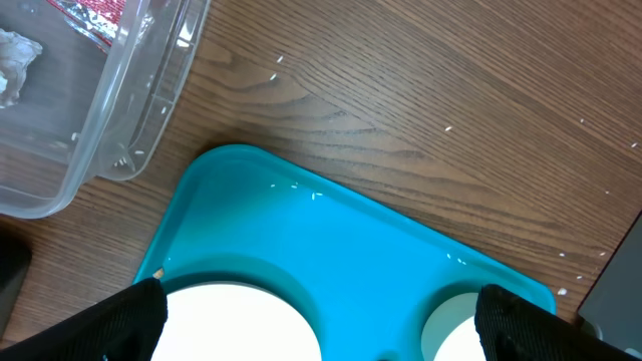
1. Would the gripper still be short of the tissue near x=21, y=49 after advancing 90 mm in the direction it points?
yes
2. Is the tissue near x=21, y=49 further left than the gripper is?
yes
